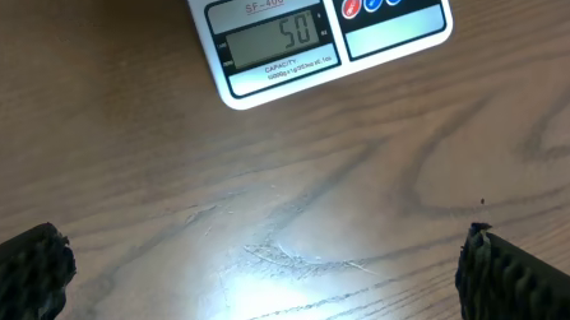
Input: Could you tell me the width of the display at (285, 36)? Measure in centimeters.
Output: 2.0 centimeters.
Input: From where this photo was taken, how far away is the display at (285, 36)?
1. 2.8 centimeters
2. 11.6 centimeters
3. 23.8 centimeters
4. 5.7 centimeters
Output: 3. 23.8 centimeters
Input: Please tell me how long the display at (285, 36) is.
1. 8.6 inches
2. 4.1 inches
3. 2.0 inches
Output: 3. 2.0 inches
